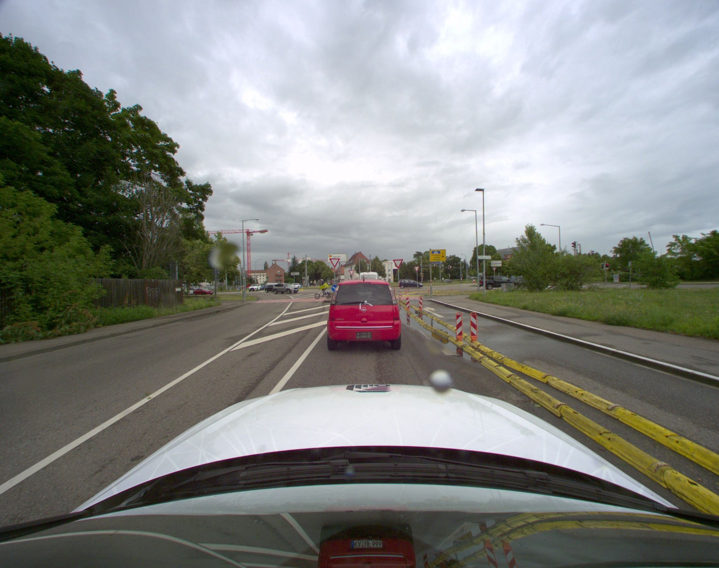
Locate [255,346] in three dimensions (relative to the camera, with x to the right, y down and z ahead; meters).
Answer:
(-2.69, 1.57, 6.63)

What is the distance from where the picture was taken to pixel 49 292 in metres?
9.48

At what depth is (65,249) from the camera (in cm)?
1094

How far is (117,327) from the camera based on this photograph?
35.8 feet

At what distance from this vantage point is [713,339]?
5704 mm

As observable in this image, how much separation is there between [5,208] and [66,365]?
9708 millimetres

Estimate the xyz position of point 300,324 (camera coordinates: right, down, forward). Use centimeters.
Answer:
(-235, 154, 992)

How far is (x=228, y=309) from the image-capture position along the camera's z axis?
19.0 m

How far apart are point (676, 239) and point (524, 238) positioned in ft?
154

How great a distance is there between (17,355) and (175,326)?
4.81 metres

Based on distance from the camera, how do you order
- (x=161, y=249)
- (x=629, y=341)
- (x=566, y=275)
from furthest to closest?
1. (x=566, y=275)
2. (x=161, y=249)
3. (x=629, y=341)

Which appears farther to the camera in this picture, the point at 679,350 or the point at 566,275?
the point at 566,275

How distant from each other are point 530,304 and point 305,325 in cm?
1059

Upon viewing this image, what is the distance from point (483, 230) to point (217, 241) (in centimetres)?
3182

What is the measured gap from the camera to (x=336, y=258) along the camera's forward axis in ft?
81.9

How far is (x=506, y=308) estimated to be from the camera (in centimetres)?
1290

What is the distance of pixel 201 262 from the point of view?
35.6 m

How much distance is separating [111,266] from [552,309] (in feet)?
72.7

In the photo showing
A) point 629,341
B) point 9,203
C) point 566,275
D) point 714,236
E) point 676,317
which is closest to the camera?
point 629,341

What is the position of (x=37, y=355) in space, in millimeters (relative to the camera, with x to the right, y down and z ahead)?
(-8535, 1868, 7008)

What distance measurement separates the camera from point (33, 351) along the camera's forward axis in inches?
274

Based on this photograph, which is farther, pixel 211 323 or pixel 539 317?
pixel 211 323
